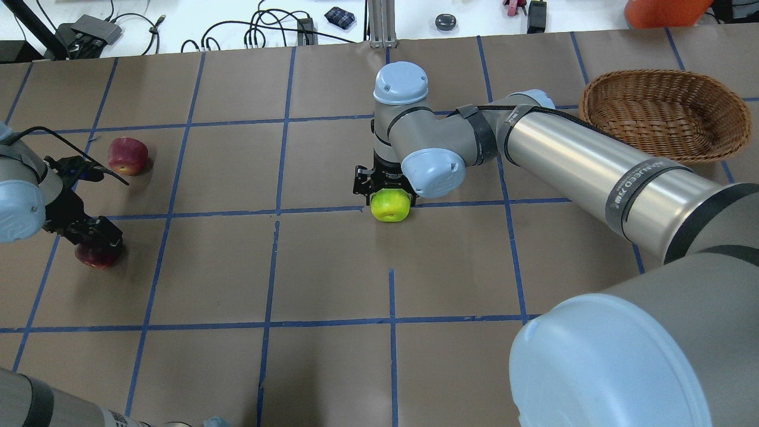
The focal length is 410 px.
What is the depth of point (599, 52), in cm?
103.0
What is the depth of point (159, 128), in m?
1.00
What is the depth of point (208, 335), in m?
0.79
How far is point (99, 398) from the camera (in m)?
0.76
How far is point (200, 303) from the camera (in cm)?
81.8
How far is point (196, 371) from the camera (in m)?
0.77
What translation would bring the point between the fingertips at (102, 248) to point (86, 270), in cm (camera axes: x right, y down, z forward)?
-4.6, 4.6, 1.9
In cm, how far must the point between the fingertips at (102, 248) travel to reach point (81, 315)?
13.6
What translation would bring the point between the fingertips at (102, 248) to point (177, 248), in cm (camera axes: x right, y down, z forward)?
13.8, 0.1, 2.6
